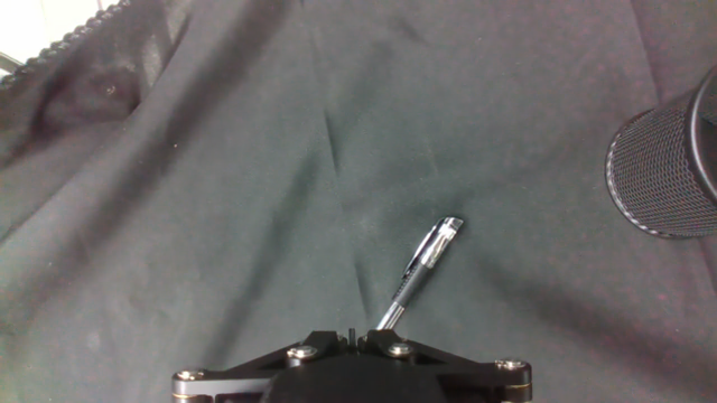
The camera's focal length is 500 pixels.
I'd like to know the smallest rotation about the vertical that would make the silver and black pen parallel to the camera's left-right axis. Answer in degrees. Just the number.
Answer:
56
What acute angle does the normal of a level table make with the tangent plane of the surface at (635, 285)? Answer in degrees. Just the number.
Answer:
90
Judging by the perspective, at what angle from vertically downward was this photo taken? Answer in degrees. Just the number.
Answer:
7
